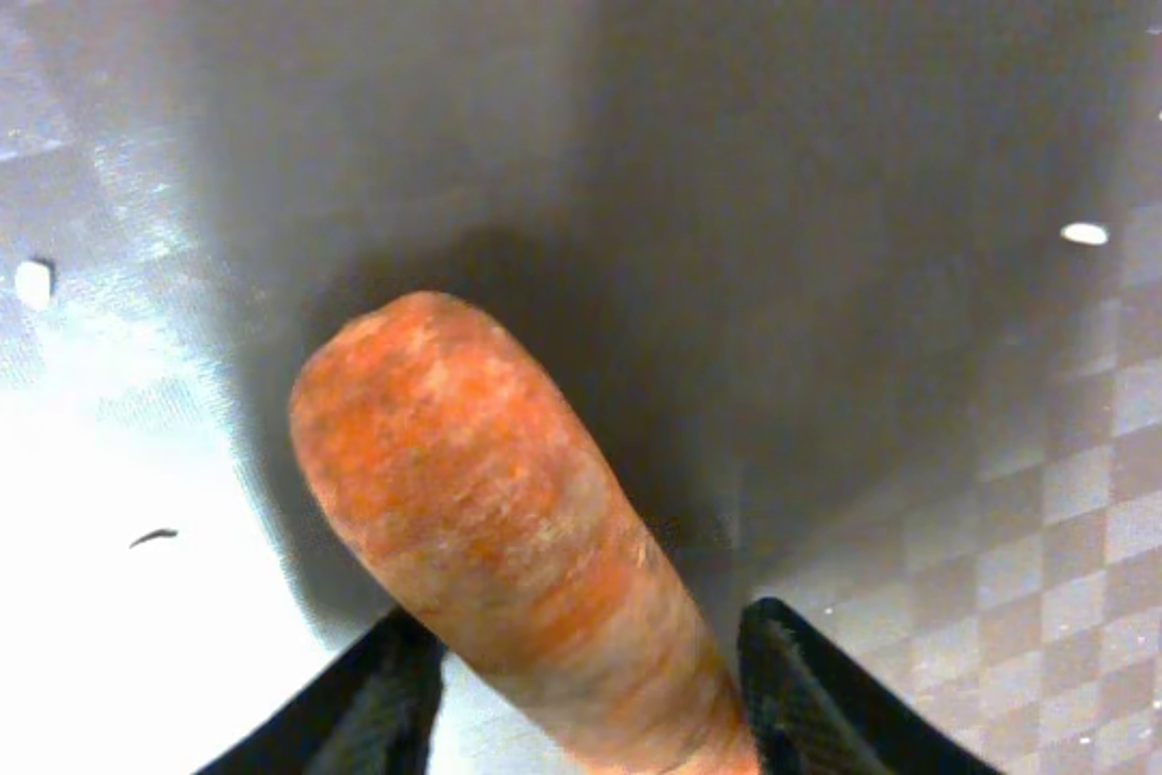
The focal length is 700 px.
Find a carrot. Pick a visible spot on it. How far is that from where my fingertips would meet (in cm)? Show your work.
Where the fingertips would meet: pixel (576, 636), depth: about 9.5 cm
Carrot: pixel (463, 485), depth: about 6.4 cm
Forward = object depth - fingertip depth = 6.4 - 9.5 = -3.1 cm
Right of the fingertips: about -1.0 cm
Down from the fingertips: about -2.5 cm
Distance = sqrt(forward^2 + right^2 + down^2) = sqrt((-3.1)^2 + (-1.0)^2 + (-2.5)^2) = 4.1 cm
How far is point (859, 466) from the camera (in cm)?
10.3
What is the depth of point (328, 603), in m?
0.092
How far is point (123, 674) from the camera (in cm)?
8.9
